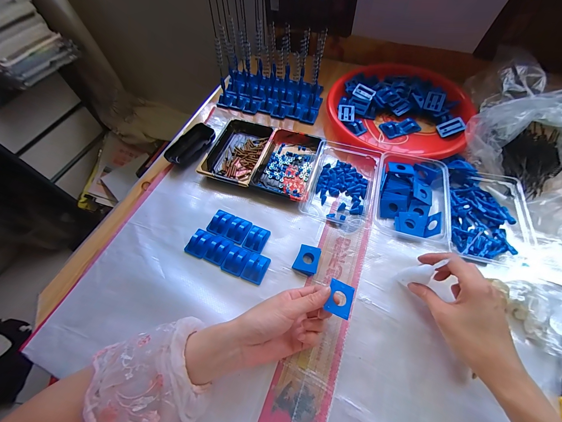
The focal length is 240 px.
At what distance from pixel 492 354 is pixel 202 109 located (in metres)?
0.667

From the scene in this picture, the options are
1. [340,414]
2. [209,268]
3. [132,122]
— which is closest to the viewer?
[340,414]

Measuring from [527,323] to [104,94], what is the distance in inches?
57.61

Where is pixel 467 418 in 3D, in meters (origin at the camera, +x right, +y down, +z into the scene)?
(0.218, 0.242, 0.282)

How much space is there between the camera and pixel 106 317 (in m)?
0.356

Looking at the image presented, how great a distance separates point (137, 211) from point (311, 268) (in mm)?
329

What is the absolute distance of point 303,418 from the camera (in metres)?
0.284

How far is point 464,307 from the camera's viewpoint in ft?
0.878

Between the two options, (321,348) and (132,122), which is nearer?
(321,348)

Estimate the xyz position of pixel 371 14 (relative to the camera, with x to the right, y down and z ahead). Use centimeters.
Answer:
(22.2, -48.5, 59.6)

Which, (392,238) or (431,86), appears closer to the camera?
(392,238)

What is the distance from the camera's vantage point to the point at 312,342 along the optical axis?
0.294m

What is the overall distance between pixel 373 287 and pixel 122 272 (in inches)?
15.31

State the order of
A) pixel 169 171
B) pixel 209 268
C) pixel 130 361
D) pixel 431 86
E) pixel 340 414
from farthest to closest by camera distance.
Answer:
pixel 431 86 > pixel 169 171 > pixel 209 268 > pixel 340 414 > pixel 130 361

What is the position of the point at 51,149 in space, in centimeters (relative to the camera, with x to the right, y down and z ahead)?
(-90.6, -24.1, 95.4)

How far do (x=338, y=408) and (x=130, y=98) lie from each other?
4.194ft

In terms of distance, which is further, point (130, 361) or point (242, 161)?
point (242, 161)

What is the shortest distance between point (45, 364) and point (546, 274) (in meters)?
0.724

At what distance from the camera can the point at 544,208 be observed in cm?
40.0

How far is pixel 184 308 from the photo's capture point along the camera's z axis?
0.353m

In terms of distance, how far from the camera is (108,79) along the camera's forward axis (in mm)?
1018

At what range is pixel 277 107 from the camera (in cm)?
56.4

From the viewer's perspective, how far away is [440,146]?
19.37 inches
